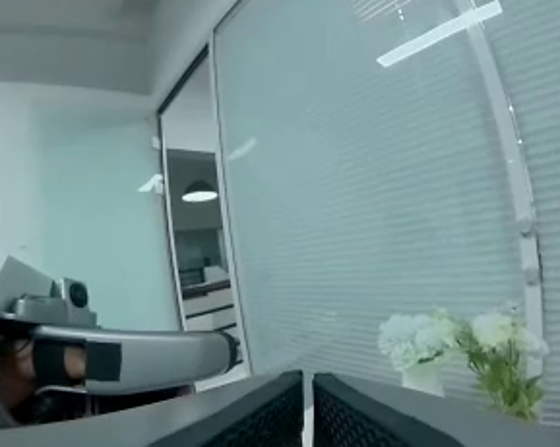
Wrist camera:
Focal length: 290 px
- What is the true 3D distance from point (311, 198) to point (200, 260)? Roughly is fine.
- ~145 cm
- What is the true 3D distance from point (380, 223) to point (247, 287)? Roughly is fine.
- ~68 cm
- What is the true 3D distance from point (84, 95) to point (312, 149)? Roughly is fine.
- ~184 cm
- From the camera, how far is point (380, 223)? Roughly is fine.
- Roughly 73 cm.
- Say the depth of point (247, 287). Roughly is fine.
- I'd say 120 cm.
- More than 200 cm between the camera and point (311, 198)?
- No
